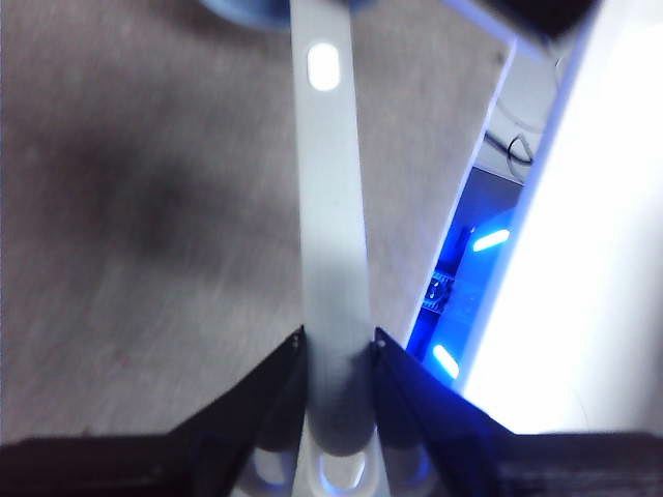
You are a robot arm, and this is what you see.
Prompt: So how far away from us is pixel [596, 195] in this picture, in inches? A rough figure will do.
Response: Approx. 11 in.

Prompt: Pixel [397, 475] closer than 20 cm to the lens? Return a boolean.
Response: True

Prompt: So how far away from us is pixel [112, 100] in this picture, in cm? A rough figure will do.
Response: Approx. 28 cm.

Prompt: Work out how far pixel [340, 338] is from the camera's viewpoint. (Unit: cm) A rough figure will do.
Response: Approx. 12 cm.

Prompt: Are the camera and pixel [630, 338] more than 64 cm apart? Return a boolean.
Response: False

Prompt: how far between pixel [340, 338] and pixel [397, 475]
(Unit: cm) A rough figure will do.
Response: Approx. 3 cm.

